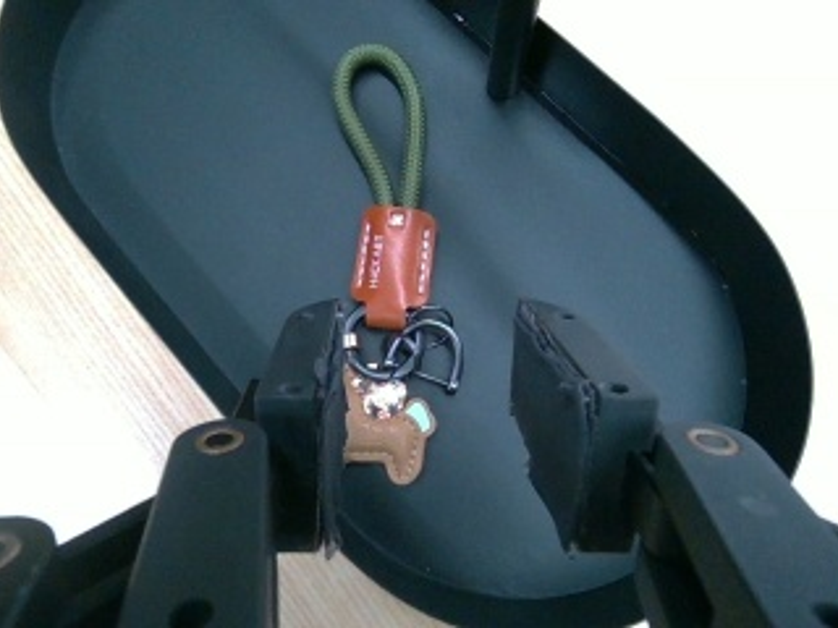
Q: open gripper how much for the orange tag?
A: 2.5 centimeters
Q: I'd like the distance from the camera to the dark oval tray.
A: 21.6 centimeters
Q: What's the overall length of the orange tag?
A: 4.1 centimeters
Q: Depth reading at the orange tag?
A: 19.0 centimeters
